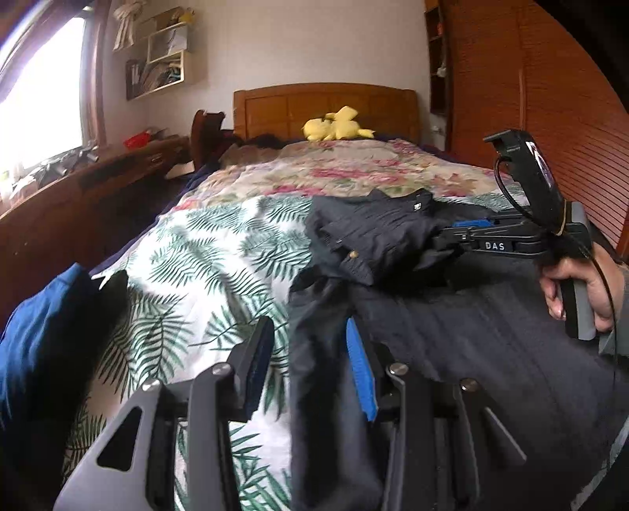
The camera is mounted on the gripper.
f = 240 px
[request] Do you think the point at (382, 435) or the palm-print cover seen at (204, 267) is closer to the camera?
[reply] In the comparison between the point at (382, 435) and the palm-print cover seen at (204, 267), the closer to the camera is the point at (382, 435).
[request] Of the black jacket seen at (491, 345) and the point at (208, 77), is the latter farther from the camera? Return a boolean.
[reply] True
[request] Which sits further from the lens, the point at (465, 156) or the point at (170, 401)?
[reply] As for the point at (170, 401) and the point at (465, 156), the farther away is the point at (465, 156).
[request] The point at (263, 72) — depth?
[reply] The depth of the point at (263, 72) is 142.6 cm.
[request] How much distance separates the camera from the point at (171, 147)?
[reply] The estimated depth of the point at (171, 147) from the camera is 139.7 cm.
